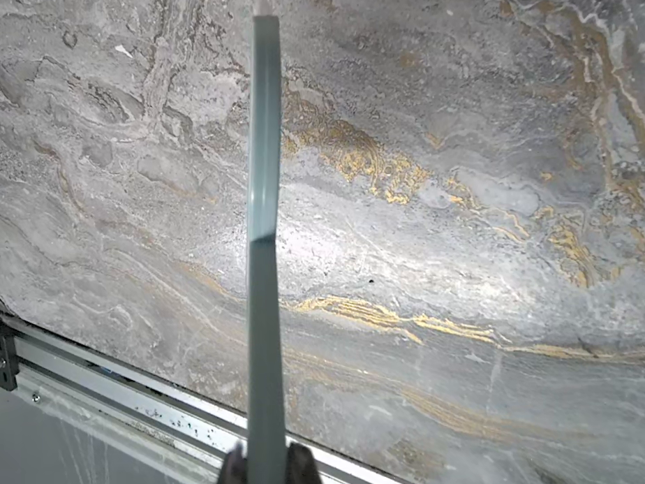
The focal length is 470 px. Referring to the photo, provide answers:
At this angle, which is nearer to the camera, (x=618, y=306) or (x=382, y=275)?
(x=618, y=306)

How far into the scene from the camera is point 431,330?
10.92 inches

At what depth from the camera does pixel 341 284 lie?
0.290 meters

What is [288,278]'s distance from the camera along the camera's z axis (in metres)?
0.303

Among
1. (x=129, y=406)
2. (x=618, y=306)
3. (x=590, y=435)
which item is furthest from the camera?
(x=129, y=406)

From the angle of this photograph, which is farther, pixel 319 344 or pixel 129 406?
pixel 129 406

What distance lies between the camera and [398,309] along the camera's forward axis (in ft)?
0.920

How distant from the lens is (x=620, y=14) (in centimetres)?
20.2

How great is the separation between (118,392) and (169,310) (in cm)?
11.4

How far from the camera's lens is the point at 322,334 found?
0.307 m

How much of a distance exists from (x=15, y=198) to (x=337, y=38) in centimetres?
32.1

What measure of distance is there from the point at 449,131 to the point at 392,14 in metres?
0.061

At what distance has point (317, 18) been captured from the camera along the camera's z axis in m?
0.244

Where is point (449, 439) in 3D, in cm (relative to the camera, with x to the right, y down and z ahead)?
(7.2, 10.8, 29.5)

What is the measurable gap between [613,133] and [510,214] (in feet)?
0.171

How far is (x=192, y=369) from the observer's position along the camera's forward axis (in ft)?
1.194

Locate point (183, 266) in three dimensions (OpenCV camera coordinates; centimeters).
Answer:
(-10.3, 1.6, 33.4)
